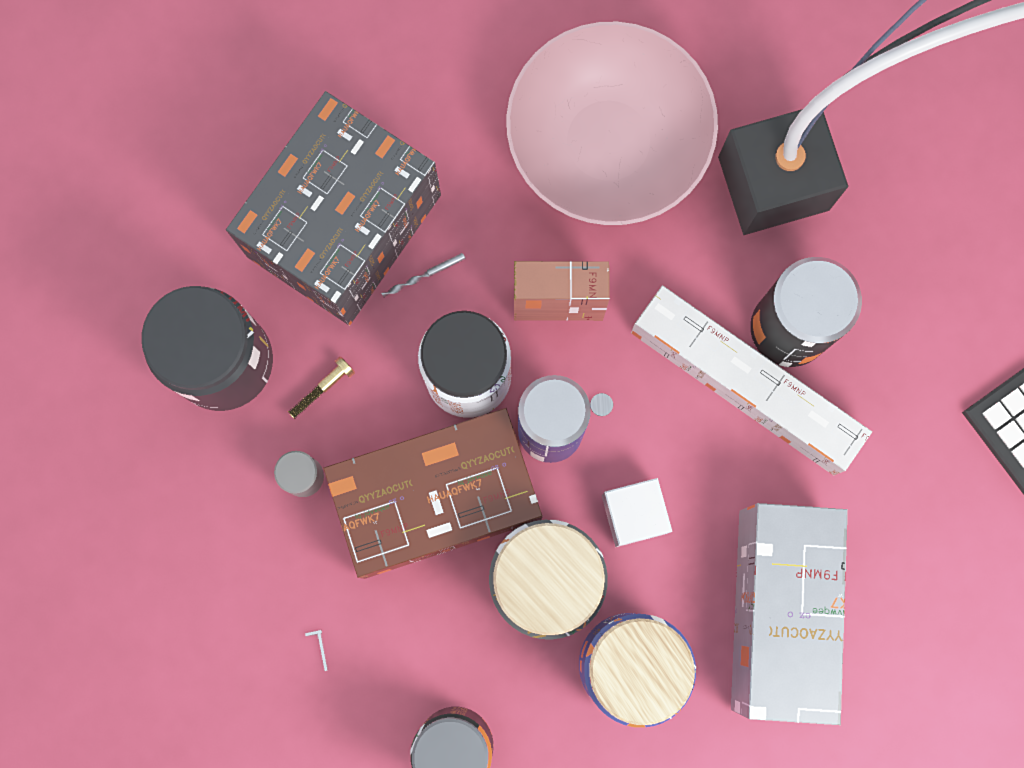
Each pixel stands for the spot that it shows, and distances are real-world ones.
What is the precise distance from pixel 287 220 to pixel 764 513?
42.8cm

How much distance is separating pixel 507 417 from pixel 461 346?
3.22 inches

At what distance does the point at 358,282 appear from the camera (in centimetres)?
115.5

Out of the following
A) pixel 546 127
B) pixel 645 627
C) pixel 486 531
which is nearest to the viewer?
pixel 645 627

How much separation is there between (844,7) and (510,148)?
323 millimetres

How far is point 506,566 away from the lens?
3.578 feet

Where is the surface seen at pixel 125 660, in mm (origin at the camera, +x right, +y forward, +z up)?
(-311, 1183, -222)

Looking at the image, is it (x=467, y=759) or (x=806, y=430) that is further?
(x=806, y=430)

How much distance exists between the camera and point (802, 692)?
108.5 cm

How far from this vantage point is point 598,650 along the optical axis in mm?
1061

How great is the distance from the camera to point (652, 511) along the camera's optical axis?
115.5 centimetres

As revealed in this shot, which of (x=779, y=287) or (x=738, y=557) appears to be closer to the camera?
(x=779, y=287)

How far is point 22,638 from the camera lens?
118.5cm

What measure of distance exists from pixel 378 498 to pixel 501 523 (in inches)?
3.84

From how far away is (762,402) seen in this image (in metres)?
1.17

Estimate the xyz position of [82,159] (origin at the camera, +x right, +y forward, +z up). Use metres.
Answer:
(-0.363, 1.244, 0.190)

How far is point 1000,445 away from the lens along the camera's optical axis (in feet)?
3.91
